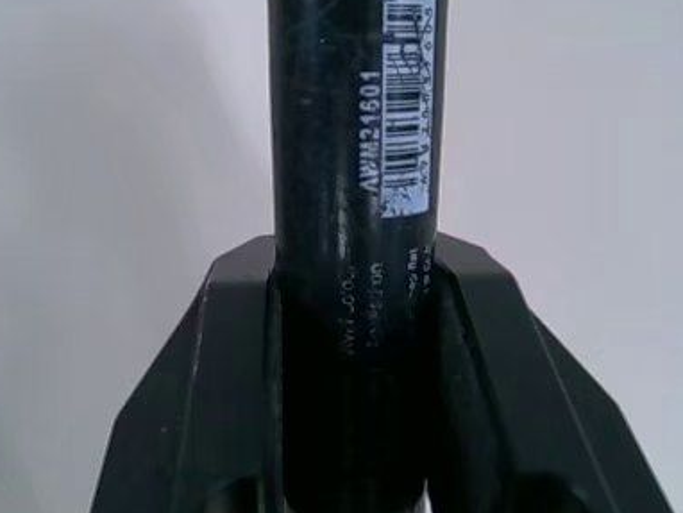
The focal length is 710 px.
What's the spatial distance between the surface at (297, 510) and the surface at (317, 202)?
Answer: About 3.6 cm.
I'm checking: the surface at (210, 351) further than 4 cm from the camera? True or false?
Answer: True.
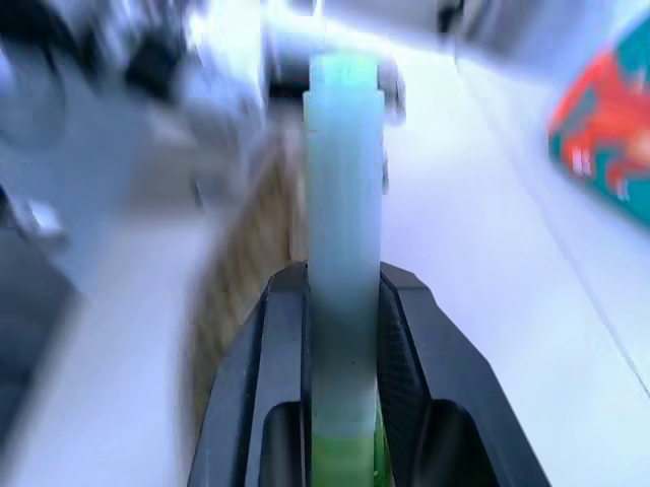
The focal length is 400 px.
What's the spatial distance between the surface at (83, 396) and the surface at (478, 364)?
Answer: About 21.7 cm.
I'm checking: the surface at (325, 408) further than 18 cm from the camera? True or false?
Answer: False.
